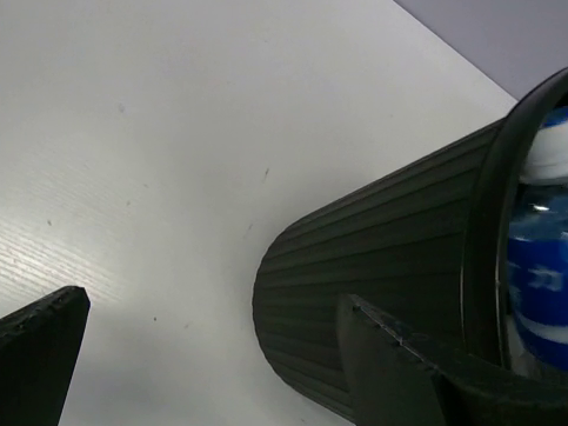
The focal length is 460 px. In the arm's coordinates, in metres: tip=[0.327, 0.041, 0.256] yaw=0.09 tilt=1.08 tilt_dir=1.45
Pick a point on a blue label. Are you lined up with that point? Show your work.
Blue label: at (554, 273)
Where the gripper would land, going straight down: (111, 313)
Gap right in the image ≈ 0.153 m
Gap up in the image ≈ 0.015 m
Image right, in the arm's axes = (cos(yaw), sin(yaw)) = (cos(0.09), sin(0.09)) = (0.996, 0.090)
Image up, in the arm's axes = (-sin(yaw), cos(yaw)) = (-0.090, 0.996)
Move = gap right · image right + gap up · image up = 0.153 · (0.996, 0.090) + 0.015 · (-0.090, 0.996) = (0.151, 0.029) m
Target = tip + move = (0.327, 0.041) + (0.151, 0.029) = (0.478, 0.070) m
Length of the move = √(0.151² + 0.029²) = 0.154 m
Lined up (within 0.02 m)? 0.154 ≥ 0.02, so no
